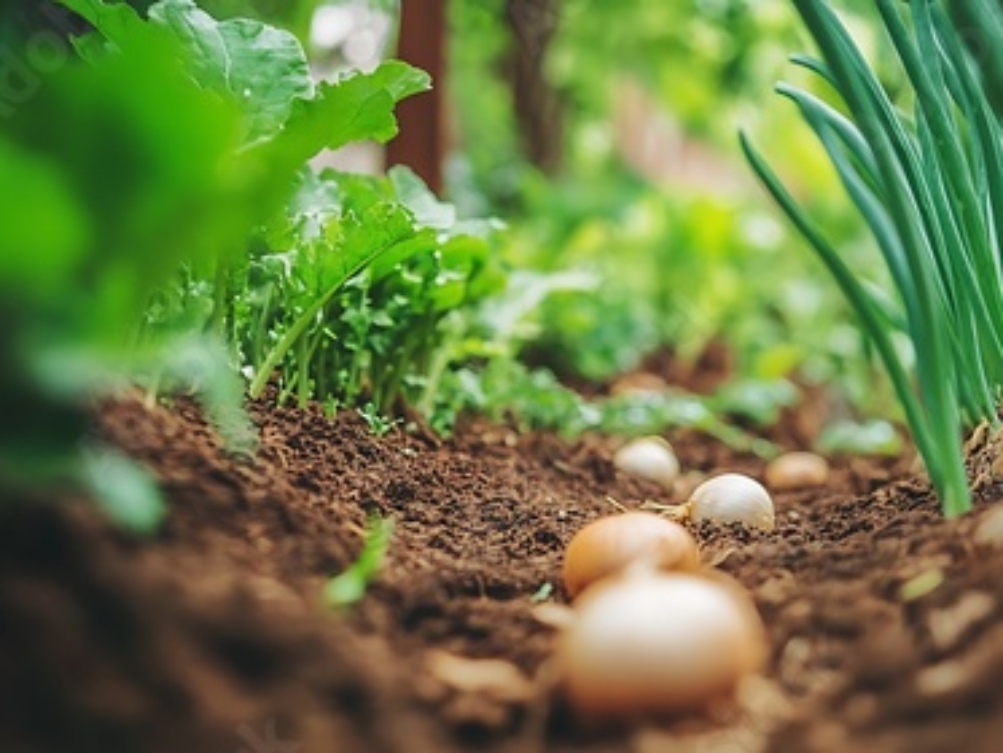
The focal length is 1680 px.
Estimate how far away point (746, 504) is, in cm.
82.2
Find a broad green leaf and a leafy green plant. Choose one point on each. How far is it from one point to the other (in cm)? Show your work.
Broad green leaf: at (350, 108), depth ≈ 77.2 cm
Leafy green plant: at (358, 289), depth ≈ 89.1 cm
Gap in the image plane ≈ 7.8 cm
Depth gap = 89.1 - 77.2 = 11.9 cm
Distance = √(gap in the image plane² + depth gap²) = √(7.8² + 11.9²) = 14.2 cm
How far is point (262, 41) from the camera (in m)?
0.796
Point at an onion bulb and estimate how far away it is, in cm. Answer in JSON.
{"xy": [657, 644], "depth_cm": 55.6}
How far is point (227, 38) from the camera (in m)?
0.790
